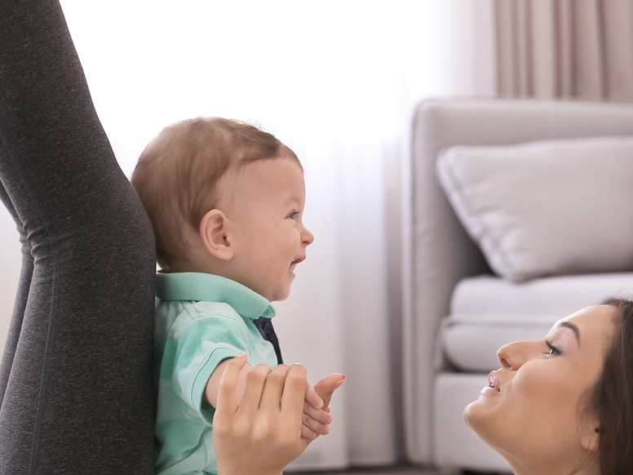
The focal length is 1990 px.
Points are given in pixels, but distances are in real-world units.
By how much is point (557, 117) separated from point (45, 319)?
347cm

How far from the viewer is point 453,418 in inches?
180

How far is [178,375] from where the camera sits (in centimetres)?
150

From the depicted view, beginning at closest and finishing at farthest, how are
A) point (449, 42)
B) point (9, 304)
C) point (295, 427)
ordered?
point (295, 427) < point (9, 304) < point (449, 42)

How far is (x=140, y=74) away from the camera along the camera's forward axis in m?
4.57

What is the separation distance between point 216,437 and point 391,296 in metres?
3.65

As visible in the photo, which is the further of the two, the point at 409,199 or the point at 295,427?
the point at 409,199

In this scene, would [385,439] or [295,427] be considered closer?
[295,427]

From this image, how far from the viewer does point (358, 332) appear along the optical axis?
5002 millimetres

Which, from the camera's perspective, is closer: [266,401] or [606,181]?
[266,401]

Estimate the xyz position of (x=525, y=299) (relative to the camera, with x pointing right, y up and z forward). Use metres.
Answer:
(0.45, -0.14, 4.40)

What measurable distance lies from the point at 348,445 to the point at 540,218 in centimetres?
84

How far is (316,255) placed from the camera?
488cm

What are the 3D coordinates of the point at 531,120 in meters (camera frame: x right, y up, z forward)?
(0.51, 0.28, 4.82)

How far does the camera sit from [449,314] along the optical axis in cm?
465

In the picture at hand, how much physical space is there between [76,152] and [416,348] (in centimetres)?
327

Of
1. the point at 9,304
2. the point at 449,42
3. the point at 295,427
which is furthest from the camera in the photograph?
the point at 449,42

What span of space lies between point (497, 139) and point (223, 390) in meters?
3.38

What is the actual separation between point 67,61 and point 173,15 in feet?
10.5

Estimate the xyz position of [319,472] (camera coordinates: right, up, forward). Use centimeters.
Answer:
(1, -57, 487)

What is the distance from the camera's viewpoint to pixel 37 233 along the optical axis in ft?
4.98

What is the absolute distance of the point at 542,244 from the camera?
14.6 feet

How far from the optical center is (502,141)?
188 inches
